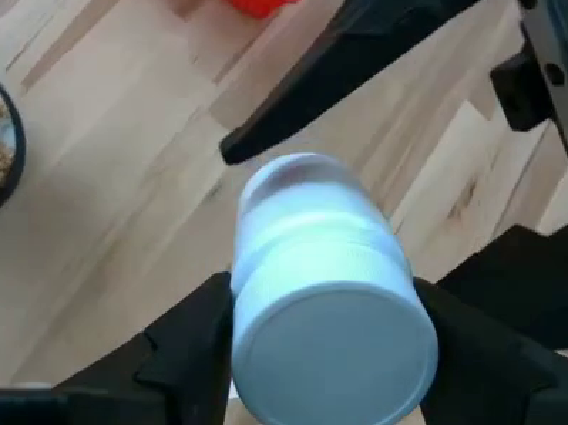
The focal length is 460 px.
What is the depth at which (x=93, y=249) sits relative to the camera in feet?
1.003

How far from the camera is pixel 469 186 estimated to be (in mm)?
419

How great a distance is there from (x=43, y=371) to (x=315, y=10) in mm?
337

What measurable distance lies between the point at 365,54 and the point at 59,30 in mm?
292

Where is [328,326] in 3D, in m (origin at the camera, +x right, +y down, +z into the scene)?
(0.007, 0.018, 0.074)

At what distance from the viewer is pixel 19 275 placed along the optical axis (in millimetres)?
289

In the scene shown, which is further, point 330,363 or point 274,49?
point 274,49

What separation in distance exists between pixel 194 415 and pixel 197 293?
0.094ft

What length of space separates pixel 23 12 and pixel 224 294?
1.011 ft

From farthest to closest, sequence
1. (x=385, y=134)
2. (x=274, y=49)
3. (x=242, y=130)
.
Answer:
(x=385, y=134) → (x=274, y=49) → (x=242, y=130)

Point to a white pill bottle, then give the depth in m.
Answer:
[321,303], 0.073 m

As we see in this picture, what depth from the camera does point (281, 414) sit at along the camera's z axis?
80 millimetres

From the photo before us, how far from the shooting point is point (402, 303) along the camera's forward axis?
74 millimetres

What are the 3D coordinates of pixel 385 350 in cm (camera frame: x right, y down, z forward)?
(1.7, 2.3, 7.7)

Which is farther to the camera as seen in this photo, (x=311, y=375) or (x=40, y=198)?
(x=40, y=198)

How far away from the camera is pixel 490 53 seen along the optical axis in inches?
17.54

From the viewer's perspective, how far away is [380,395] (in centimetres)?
7.9

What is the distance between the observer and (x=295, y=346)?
0.247 ft
